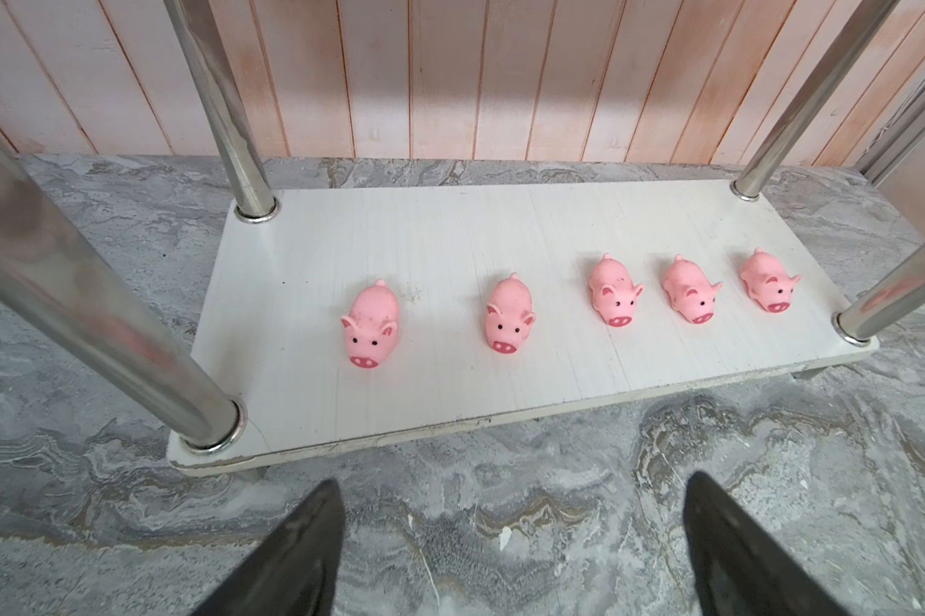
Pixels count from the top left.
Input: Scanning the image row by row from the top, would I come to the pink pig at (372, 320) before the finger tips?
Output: yes
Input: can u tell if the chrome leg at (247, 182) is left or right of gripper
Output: left
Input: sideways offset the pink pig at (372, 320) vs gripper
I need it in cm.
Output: left: 8.5 centimetres
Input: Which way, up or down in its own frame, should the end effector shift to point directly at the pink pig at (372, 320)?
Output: down
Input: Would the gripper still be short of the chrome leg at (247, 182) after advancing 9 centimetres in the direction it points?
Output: yes
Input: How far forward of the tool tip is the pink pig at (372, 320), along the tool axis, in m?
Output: 0.146 metres
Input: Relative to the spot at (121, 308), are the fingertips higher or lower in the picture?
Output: lower
